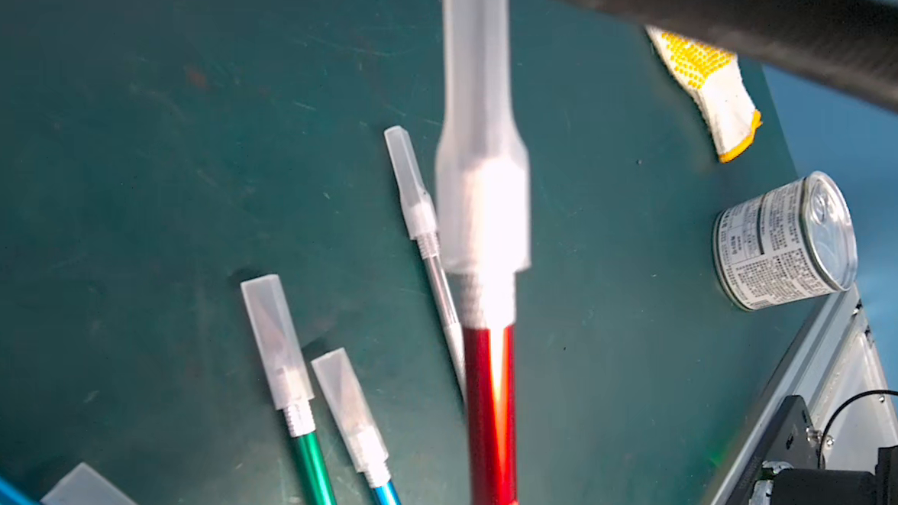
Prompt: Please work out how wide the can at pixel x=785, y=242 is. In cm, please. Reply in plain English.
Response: Maybe 9.3 cm.

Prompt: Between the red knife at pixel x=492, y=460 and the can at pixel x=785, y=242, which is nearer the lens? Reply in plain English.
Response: The red knife, I think.

